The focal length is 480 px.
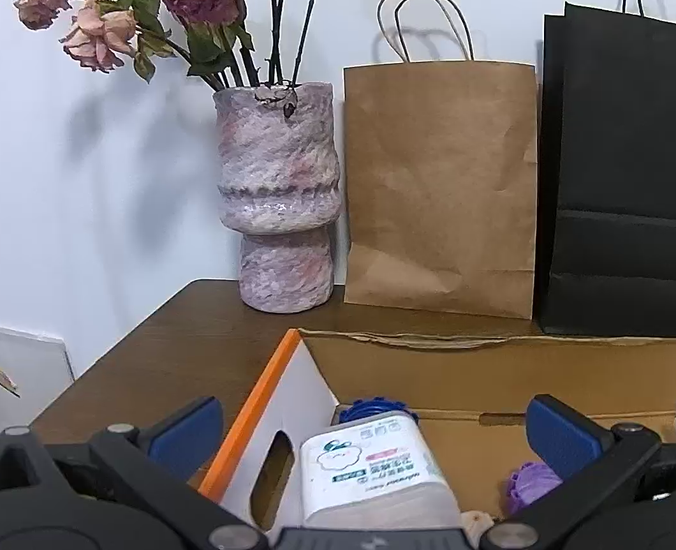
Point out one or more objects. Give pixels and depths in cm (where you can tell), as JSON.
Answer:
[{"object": "brown paper bag", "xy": [440, 188], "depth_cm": 48.3}, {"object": "blue cap", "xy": [376, 406]}, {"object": "open cardboard box", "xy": [507, 351], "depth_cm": 31.3}, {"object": "cartoon label", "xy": [373, 472], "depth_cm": 19.6}, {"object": "black paper bag", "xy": [657, 175], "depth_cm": 37.9}]

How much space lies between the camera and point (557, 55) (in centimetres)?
39.2

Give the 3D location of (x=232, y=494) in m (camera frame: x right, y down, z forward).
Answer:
(-0.050, 0.101, 0.201)

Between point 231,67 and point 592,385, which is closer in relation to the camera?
point 592,385

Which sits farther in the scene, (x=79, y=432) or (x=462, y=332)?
(x=462, y=332)

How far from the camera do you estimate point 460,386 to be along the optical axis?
1.080ft

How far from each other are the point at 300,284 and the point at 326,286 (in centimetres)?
3.7

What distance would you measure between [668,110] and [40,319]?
103.2 centimetres

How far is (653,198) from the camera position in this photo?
386mm

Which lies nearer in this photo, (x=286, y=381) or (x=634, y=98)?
(x=286, y=381)

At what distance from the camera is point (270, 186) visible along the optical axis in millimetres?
457

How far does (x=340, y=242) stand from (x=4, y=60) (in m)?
0.69

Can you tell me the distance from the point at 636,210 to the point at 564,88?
0.14 meters

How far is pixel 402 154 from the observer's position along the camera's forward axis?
49.2 centimetres

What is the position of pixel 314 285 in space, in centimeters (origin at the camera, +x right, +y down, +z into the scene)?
(-2.7, 1.2, 52.6)

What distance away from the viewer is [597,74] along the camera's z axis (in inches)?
14.45

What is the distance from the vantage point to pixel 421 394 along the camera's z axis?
0.34m

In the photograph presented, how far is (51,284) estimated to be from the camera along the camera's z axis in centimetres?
75.6
